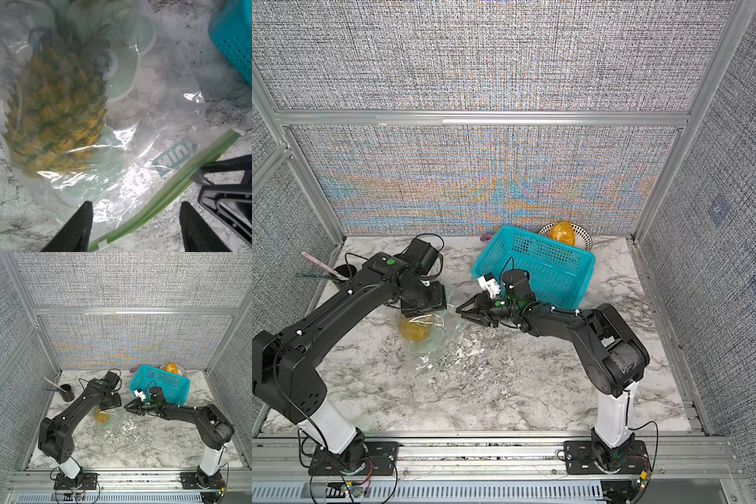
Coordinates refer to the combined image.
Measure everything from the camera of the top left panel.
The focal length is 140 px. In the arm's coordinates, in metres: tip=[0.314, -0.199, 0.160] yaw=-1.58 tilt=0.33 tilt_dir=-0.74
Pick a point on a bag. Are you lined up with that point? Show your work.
Bag: pixel (157, 113)
Spot straight below the gripper: (114, 139)
Offset right in the image ≈ 0.073 m
Offset up in the image ≈ 0.039 m
Image right, in the arm's axes = (cos(yaw), sin(yaw)) = (cos(-1.58), sin(-1.58)) = (-0.009, -1.000)
Image up, in the arm's axes = (-sin(yaw), cos(yaw)) = (1.000, -0.009)
Move = offset right × image right + offset up × image up = 0.073 × (-0.009, -1.000) + 0.039 × (1.000, -0.009) = (0.038, -0.073) m
New position = tip + move = (0.314, -0.199) + (0.038, -0.073) = (0.352, -0.272) m
Distance to move = √(0.038² + (-0.073)²) = 0.082 m
Lined up (within 0.02 m)? 0.082 ≥ 0.02, so no
